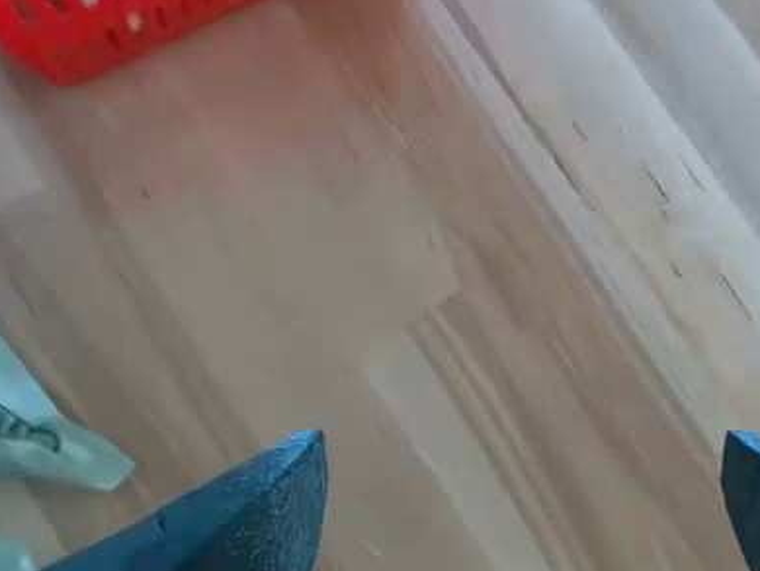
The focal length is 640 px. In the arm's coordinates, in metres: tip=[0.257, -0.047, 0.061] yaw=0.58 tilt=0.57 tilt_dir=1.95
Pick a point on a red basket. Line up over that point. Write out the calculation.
Red basket: pixel (75, 32)
Where the gripper would land: (473, 462)
Error right in the picture ~ -0.105 m
Error up in the picture ~ 0.105 m
Picture right, in the arm's axes = (cos(yaw), sin(yaw)) = (cos(0.58), sin(0.58)) = (0.836, 0.548)
Picture up, in the arm's axes = (-sin(yaw), cos(yaw)) = (-0.548, 0.836)
Move = error right * picture right + error up * picture up = -0.105 * (0.836, 0.548) + 0.105 * (-0.548, 0.836) = (-0.145, 0.030) m
New position = tip + move = (0.257, -0.047) + (-0.145, 0.030) = (0.112, -0.017) m
Distance to move = sqrt((-0.145)**2 + 0.030**2) = 0.148 m
Lined up already (within 0.02 m)? 0.148 >= 0.02, so no
